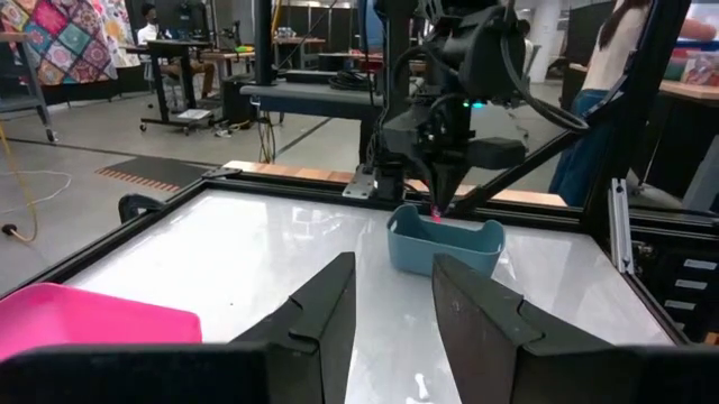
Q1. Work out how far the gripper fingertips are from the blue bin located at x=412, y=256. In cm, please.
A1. around 37.6 centimetres

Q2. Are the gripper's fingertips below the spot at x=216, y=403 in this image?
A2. no

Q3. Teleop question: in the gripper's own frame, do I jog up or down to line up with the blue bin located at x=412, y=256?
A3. down

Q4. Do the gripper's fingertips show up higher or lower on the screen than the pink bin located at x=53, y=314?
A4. higher

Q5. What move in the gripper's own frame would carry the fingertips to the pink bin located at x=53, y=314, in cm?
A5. left 30.8 centimetres, then down 16.1 centimetres, then forward 19.1 centimetres

